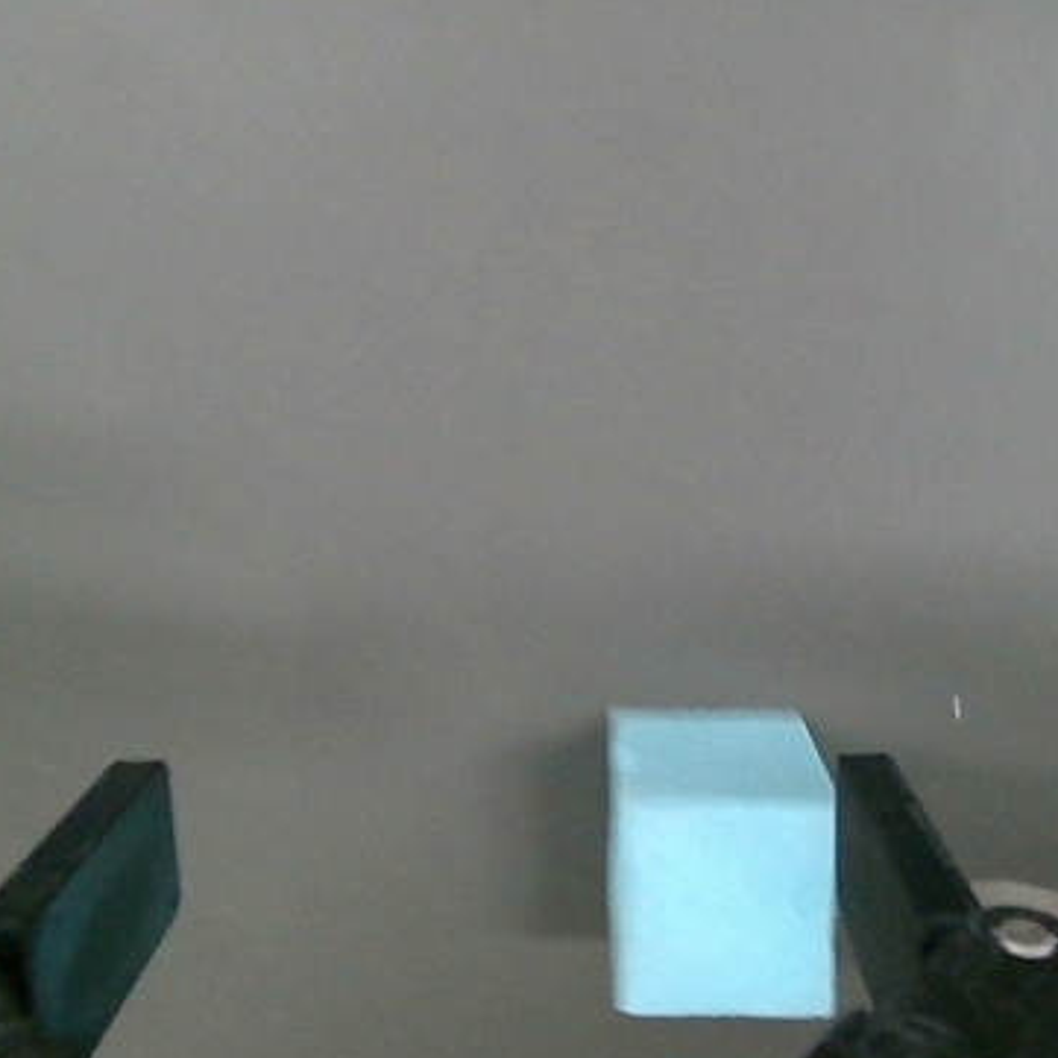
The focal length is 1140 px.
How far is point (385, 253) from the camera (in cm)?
33.5
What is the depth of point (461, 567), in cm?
34.7
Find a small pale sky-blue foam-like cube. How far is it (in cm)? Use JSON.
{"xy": [725, 863], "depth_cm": 29.8}
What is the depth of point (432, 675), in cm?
35.1
